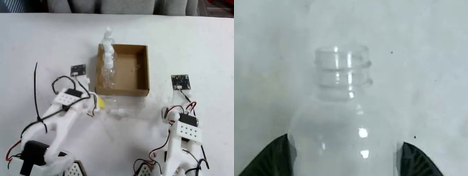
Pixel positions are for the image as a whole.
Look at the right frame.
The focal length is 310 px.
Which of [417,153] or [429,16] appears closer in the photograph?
[417,153]

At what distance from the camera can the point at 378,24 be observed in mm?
161

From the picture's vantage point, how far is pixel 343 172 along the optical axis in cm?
14.4

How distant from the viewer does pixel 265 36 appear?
0.156 meters

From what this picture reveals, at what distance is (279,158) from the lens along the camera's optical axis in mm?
119

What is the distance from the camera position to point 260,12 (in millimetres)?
156

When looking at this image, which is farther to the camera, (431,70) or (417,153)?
(431,70)

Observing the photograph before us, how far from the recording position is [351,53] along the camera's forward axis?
0.159 meters

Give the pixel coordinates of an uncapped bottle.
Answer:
(343, 110)

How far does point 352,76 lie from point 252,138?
0.057 meters

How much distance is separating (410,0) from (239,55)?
0.089 meters

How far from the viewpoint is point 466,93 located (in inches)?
6.44

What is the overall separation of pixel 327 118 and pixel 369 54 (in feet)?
0.127

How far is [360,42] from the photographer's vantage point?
16.0 centimetres

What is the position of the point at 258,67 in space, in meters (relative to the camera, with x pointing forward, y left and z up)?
(0.154, 0.045, 0.010)

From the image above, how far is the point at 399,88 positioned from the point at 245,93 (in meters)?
0.076

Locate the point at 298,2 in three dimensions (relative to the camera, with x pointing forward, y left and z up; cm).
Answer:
(15.8, 2.5, 4.1)
